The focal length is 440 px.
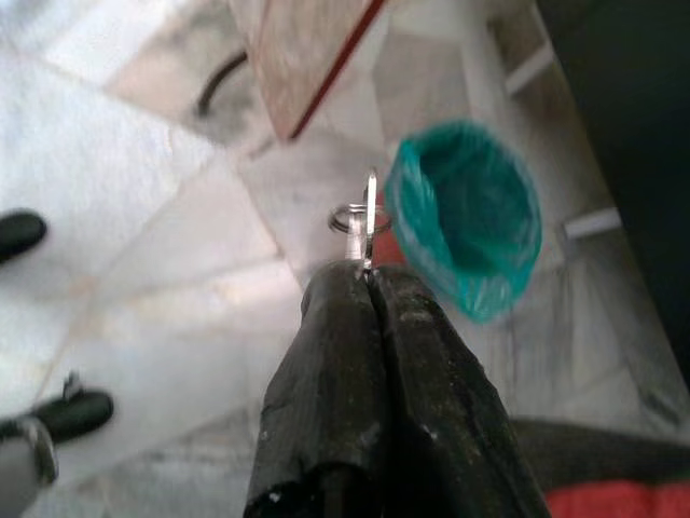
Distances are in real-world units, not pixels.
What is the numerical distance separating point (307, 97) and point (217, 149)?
1.247ft

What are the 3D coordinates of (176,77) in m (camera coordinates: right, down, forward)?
(-0.333, -0.350, 0.857)

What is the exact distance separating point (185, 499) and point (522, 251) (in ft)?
2.285

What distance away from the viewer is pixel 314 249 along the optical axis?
878 mm

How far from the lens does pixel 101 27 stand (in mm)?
829

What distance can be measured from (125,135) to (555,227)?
0.991 metres

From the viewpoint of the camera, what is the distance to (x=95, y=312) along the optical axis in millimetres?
729

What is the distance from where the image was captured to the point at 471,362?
0.065 metres

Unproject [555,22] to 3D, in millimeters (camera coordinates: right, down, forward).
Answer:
(423, -463, 862)

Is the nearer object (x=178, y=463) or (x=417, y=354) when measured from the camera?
(x=417, y=354)

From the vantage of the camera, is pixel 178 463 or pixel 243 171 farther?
pixel 243 171

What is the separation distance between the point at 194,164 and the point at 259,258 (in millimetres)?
219

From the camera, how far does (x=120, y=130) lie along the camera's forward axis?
2.633 ft

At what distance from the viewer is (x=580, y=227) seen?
1.043 meters

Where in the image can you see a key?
(366, 222)

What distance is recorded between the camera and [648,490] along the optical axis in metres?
0.392

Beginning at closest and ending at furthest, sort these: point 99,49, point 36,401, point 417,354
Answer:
point 417,354
point 36,401
point 99,49

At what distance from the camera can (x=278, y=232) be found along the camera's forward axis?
0.861 metres
